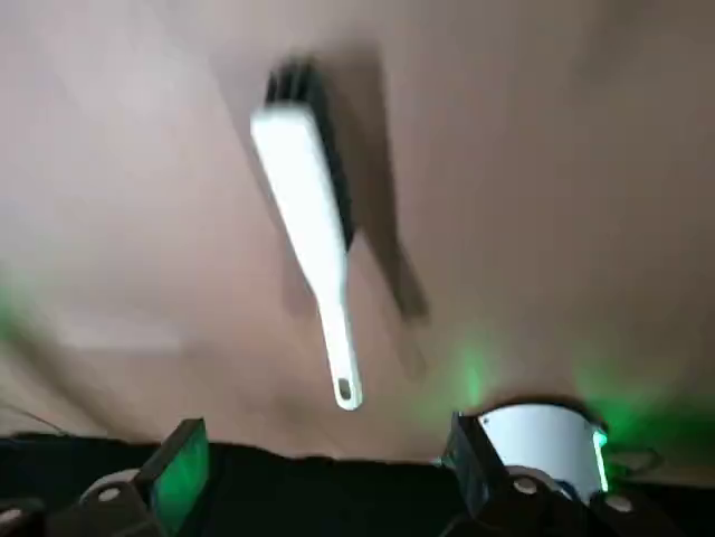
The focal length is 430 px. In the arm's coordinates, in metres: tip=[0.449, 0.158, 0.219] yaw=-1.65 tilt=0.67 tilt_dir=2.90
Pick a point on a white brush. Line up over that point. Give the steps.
White brush: at (284, 129)
Going straight down, the gripper lands at: (384, 138)
Error right in the image ≈ -0.059 m
Error up in the image ≈ 0.025 m
Image right, in the arm's axes = (cos(yaw), sin(yaw)) = (cos(-1.65), sin(-1.65)) = (-0.079, -0.997)
Image up, in the arm's axes = (-sin(yaw), cos(yaw)) = (0.997, -0.079)
Move = error right × image right + error up × image up = -0.059 × (-0.079, -0.997) + 0.025 × (0.997, -0.079) = (0.030, 0.057) m
Goal = tip + move = (0.449, 0.158) + (0.030, 0.057) = (0.479, 0.215) m
Length of the move = √(0.030² + 0.057²) = 0.064 m
Lined up to begin with (within 0.02 m)? 0.064 ≥ 0.02, so no
